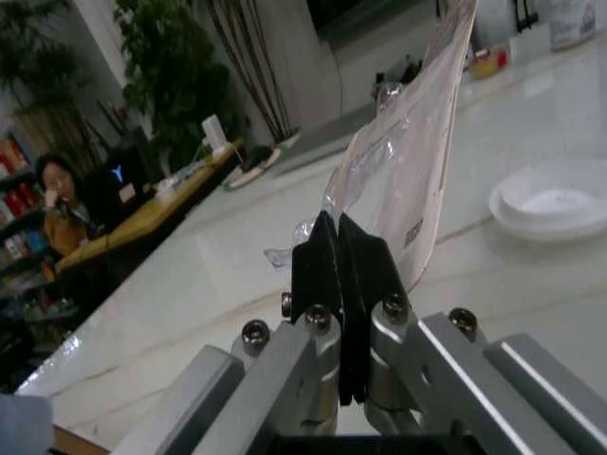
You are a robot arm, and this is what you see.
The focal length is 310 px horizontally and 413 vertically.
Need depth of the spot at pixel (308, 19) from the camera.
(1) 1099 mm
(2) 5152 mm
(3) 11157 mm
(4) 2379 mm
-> 4
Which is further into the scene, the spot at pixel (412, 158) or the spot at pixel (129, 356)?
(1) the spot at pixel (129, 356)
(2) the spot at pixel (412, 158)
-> 1
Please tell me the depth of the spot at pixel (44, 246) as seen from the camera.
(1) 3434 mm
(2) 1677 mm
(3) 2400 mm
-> 3
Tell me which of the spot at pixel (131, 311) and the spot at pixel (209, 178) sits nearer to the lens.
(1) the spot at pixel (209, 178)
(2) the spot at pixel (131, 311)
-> 2
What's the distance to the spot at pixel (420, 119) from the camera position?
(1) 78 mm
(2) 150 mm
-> 2
